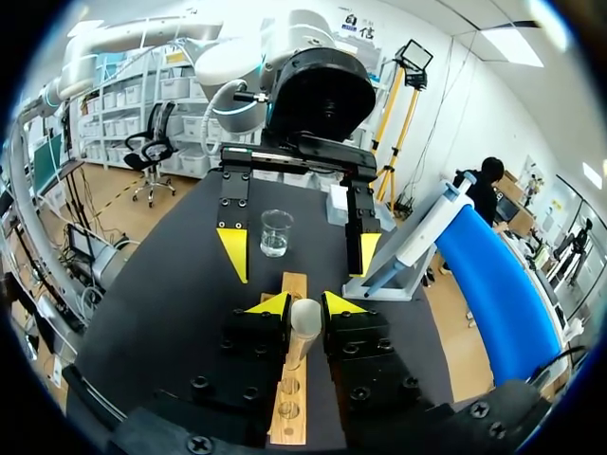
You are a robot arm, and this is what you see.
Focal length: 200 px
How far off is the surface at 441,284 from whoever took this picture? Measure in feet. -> 5.0ft, roughly.
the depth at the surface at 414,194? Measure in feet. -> Somewhere near 8.1ft.
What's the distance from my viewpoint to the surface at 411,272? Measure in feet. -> Maybe 1.5ft.
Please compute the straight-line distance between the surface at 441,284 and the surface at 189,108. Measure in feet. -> approx 11.0ft
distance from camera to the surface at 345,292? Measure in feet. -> 1.2ft.
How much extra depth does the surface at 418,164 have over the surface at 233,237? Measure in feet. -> It's 6.9ft farther away.
